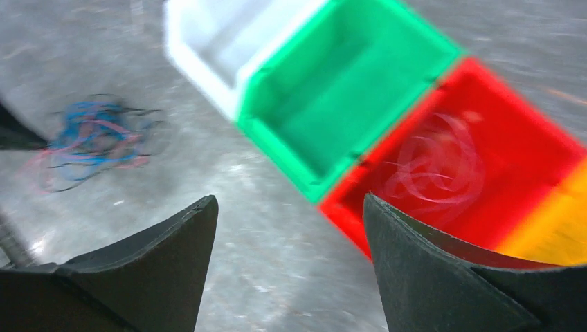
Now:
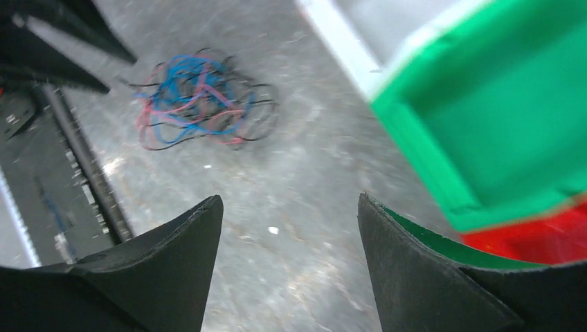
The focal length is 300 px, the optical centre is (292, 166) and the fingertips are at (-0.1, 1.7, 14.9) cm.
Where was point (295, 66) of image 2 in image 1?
[181, 106]
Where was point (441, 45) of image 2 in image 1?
[261, 74]
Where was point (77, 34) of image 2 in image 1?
out of view
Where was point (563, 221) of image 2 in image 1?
[356, 175]
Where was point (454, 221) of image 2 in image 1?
[309, 197]
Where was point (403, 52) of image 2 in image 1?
[240, 84]
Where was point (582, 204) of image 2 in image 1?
[364, 161]
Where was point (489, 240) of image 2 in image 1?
[330, 204]
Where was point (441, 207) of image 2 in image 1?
[300, 190]
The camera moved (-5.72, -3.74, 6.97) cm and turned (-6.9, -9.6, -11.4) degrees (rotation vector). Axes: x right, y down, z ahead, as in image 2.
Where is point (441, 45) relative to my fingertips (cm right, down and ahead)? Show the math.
Same point in image 1: (261, 74)
Lens distortion: small
With the camera's turn undone = (261, 74) rotated by (6.9, 9.6, 11.4) degrees = (334, 33)
Shift in x = 334 - 441 = -107 px
Pixels from centre = 334 - 292 = 42 px
Depth = (focal length · move right - pixels from centre · move ahead) / shift = (300 · (-5.72) - 42 · 6.97) / (-107) = (-1716 - 292.74) / (-107) = -2008.74 / (-107) = 18.8 cm
Right of the camera = (x - centre x) · depth / focal length = (441 - 292) · 18.8 / 300 = 9.3 cm
Down from the camera = (y - centre y) · depth / focal length = (45 - 166) · 18.8 / 300 = -7.6 cm
From the fingertips = (right, down, depth) - fingertips = (9.3, -7.6, 18.8) - (-0.1, 1.7, 14.9) = (9.4, -9.3, 3.9) cm
Between the fingers? no
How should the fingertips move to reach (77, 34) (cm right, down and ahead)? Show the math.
Same point in image 1: out of view, so can't triangulate
Estimated depth ≈ 21.3 cm
Right of the camera ≈ -15.4 cm
Down from the camera ≈ -9.5 cm
From the fingertips = (right, down, depth) - fingertips = (-15.4, -9.5, 21.3) - (-0.1, 1.7, 14.9) = (-15.3, -11.2, 6.4) cm
Between the fingers? no
